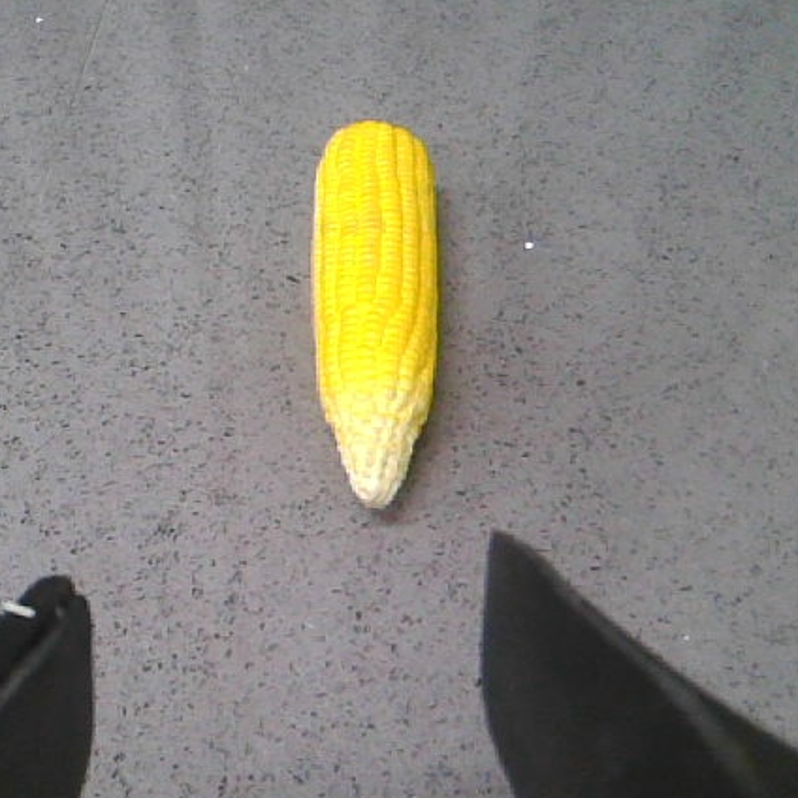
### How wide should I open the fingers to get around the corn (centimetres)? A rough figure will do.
4 centimeters

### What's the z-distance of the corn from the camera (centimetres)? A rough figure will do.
34 centimeters

